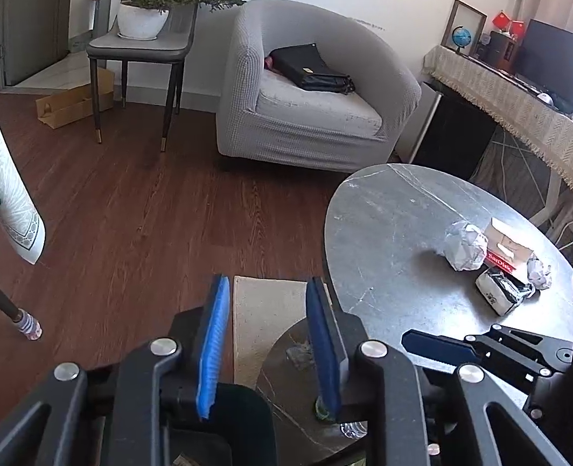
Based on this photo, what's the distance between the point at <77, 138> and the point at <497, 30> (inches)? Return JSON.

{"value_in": 91.4}

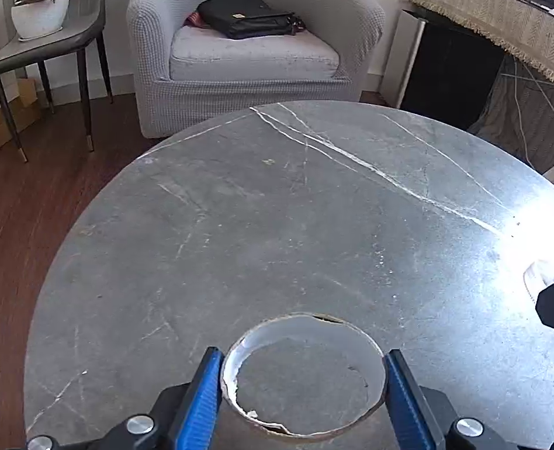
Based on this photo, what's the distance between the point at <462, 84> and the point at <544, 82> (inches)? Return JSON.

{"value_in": 15.1}

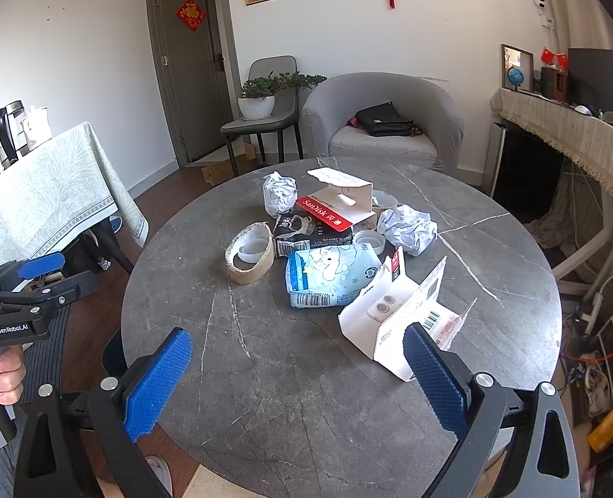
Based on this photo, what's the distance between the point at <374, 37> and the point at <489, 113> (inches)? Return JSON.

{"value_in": 33.0}

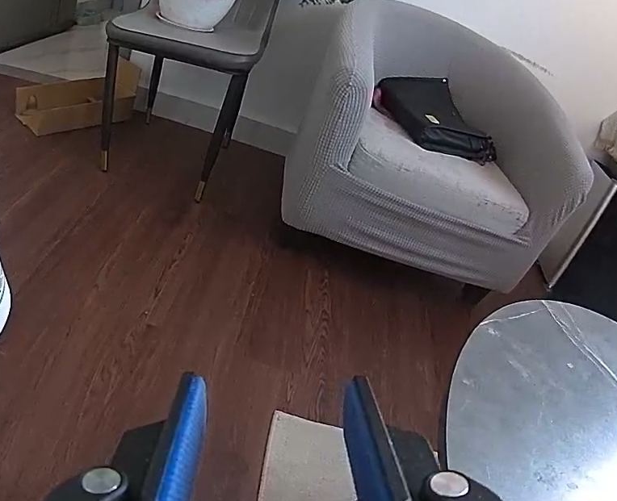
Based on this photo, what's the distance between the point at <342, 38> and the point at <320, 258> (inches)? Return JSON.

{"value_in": 22.9}

